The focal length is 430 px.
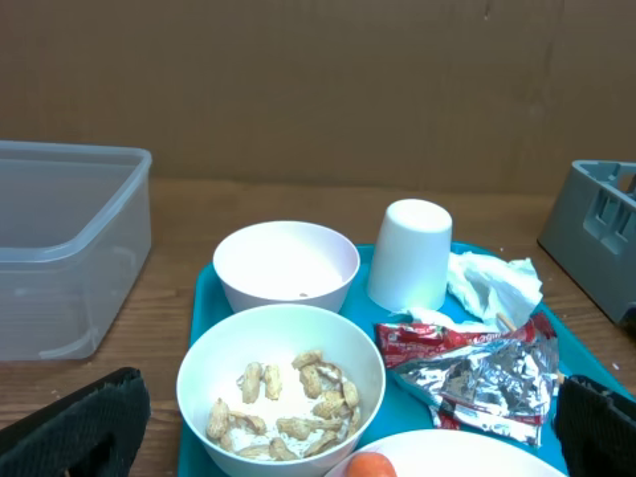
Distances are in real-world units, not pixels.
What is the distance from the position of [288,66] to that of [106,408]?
1.708 feet

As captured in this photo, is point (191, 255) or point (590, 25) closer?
point (191, 255)

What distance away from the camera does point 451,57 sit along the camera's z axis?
539mm

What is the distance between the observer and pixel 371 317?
14.47 inches

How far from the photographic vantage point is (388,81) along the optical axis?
55.3 cm

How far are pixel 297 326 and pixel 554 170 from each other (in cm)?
51.9

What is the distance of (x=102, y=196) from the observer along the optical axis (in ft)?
1.385

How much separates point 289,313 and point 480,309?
178 mm

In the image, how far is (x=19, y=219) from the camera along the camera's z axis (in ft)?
1.411

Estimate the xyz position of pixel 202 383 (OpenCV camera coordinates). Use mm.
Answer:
(-69, 87, 264)

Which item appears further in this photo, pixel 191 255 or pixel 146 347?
pixel 191 255

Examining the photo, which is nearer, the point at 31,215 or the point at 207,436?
the point at 207,436

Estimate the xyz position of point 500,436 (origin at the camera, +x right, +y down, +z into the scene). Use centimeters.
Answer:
(11.7, 12.7, 26.5)

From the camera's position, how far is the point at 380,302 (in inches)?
14.83

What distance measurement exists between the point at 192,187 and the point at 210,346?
1.177ft

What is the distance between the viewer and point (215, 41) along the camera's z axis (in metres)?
0.526

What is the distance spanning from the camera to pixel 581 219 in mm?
437

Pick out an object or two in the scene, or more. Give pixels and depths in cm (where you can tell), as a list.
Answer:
- clear tub (20, 252)
- carrot (370, 467)
- plate (460, 455): 23.9 cm
